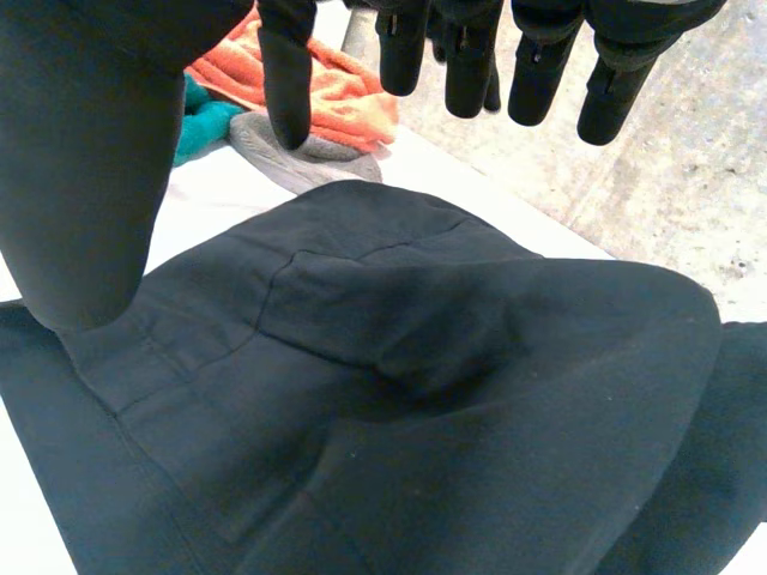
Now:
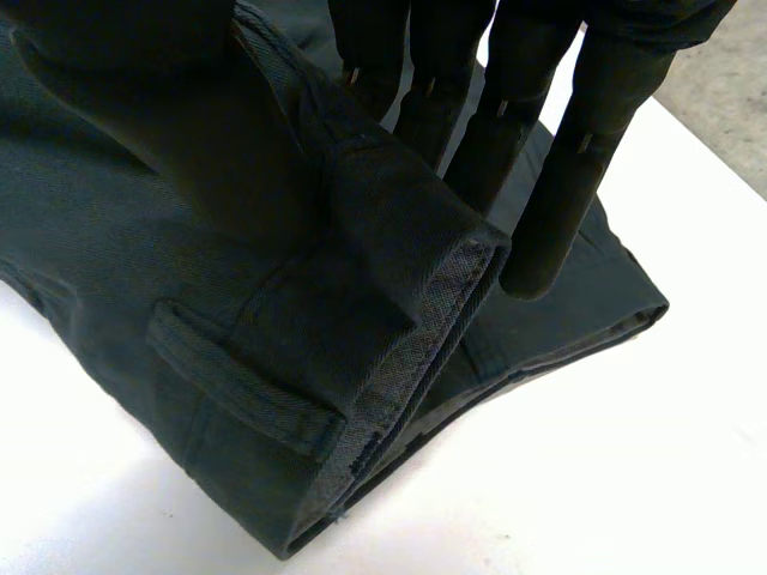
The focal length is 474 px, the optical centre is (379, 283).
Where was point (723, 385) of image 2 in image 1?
out of view
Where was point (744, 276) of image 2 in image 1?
out of view
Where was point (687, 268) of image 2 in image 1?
out of view
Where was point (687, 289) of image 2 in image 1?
out of view
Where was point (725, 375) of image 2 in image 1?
out of view
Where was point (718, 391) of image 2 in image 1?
out of view
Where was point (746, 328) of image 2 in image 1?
out of view
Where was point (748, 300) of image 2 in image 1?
out of view
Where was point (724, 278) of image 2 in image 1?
out of view
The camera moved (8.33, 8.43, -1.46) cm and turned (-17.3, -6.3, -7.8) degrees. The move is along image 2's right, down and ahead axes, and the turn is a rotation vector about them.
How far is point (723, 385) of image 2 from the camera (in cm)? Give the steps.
Same point in image 1: out of view, so can't triangulate
Estimated depth ~ 30.4 cm
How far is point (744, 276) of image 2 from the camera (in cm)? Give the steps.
Same point in image 1: out of view, so can't triangulate
Estimated depth ~ 40.5 cm
